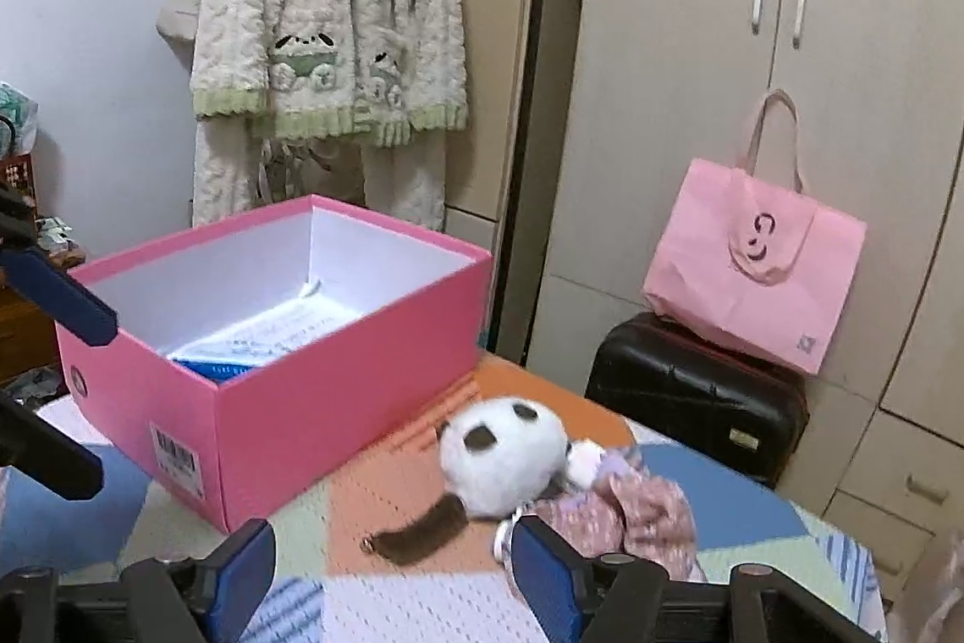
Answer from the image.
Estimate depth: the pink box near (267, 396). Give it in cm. Maybe 33.8 centimeters.
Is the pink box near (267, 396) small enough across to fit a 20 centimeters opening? No
